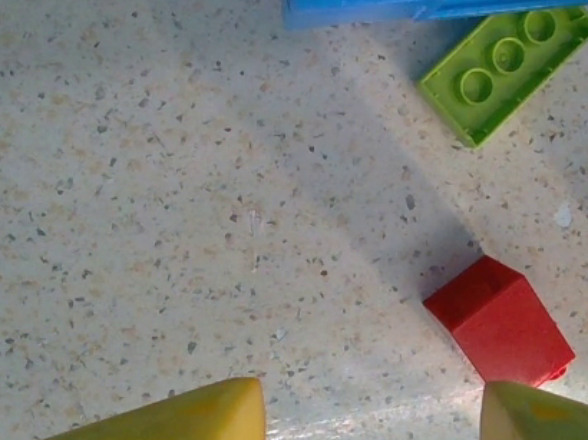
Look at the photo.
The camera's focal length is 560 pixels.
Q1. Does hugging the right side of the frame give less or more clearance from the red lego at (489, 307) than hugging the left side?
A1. less

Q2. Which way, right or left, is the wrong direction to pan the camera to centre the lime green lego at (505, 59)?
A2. left

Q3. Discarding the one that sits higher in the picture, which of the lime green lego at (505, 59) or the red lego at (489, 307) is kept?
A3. the red lego

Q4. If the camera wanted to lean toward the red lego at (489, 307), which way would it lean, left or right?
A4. right

